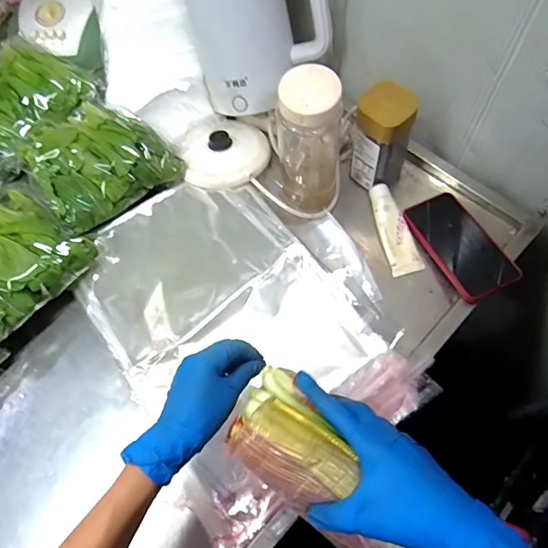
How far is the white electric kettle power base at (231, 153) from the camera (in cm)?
70.8
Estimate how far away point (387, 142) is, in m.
0.611
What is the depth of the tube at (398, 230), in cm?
65.7
